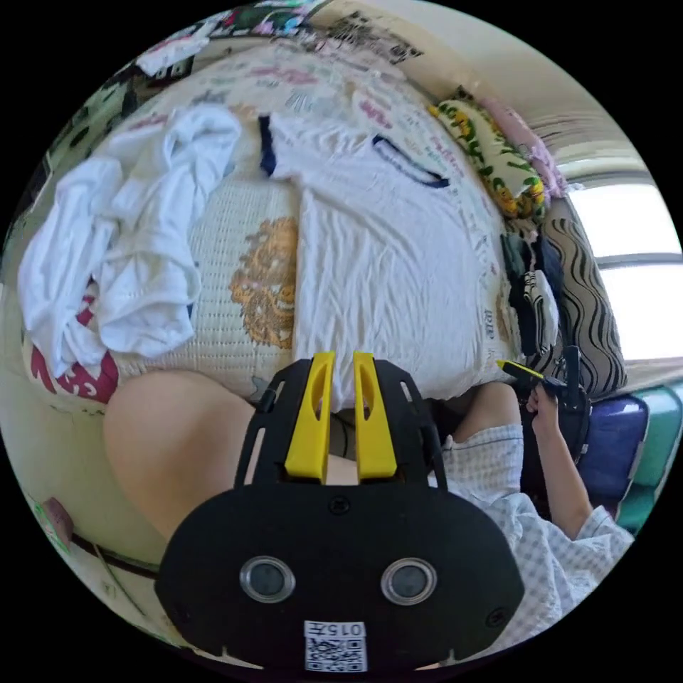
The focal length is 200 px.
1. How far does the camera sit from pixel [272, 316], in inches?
Approx. 11.5 in.
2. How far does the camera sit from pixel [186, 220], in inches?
Approx. 7.3 in.
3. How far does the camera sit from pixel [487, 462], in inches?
Approx. 17.8 in.
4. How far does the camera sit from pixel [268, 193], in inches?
Approx. 11.1 in.
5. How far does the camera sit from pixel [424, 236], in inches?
Approx. 19.1 in.
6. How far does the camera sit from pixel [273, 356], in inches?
Approx. 11.8 in.
